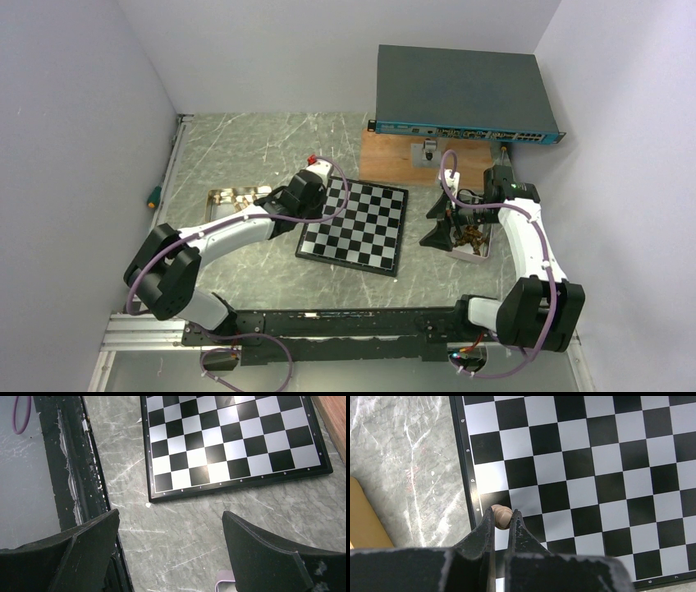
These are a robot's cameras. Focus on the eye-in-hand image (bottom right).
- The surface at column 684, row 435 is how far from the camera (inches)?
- Depth: 8.9 inches.
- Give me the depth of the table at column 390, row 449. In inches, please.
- 8.4 inches.
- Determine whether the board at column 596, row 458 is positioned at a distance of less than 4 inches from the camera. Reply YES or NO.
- NO
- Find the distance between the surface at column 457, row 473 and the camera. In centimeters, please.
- The surface at column 457, row 473 sits about 22.2 centimeters away.
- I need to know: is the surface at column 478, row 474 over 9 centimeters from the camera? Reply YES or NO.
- YES
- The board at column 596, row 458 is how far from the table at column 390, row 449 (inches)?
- Around 9.0 inches.
